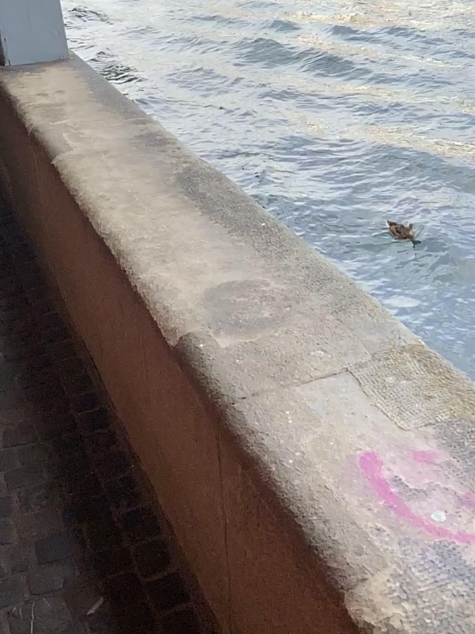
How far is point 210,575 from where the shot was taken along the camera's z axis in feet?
5.75

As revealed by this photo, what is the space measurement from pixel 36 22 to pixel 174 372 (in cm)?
263

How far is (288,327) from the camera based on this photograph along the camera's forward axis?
1637 millimetres

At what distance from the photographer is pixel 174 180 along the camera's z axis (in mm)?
2388

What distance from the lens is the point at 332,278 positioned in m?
1.81

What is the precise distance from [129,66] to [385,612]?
2.89 meters

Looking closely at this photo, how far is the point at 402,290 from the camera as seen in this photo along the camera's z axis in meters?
1.77

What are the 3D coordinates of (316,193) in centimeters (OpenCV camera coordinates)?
(21, -32, 223)

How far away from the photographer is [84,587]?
193cm

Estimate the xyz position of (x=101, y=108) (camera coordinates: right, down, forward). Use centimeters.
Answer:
(-49, -75, 308)

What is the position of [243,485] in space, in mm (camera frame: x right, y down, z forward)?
(10, 266, 1399)

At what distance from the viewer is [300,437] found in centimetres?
134

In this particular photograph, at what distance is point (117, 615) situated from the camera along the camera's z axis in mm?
1857

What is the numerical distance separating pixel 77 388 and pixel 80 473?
40cm

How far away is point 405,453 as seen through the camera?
1301mm

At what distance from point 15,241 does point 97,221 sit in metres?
1.57
